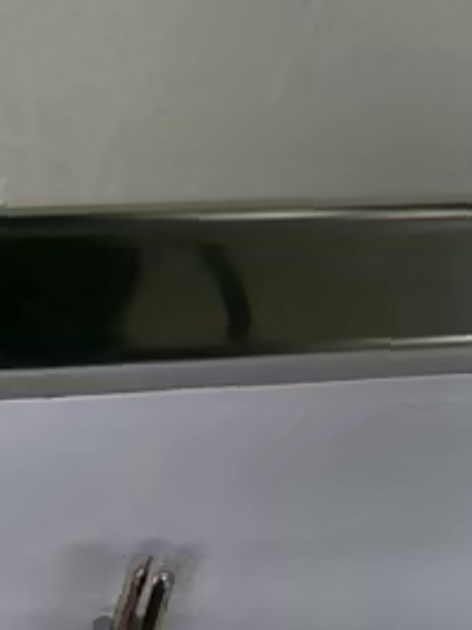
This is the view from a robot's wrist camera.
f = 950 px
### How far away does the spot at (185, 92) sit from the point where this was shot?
Close to 9.9 cm.

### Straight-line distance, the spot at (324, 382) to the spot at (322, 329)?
That's roughly 3.3 cm.

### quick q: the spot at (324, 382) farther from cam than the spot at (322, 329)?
yes

